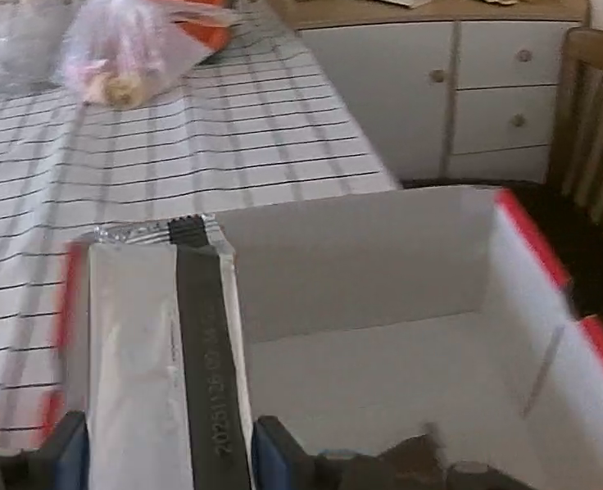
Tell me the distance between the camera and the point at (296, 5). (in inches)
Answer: 40.4
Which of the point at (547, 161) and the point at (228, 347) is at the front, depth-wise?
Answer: point at (228, 347)
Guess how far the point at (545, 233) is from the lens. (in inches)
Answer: 42.2
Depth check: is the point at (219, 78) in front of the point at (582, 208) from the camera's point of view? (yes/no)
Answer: Yes
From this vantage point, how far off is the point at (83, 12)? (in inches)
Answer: 28.4
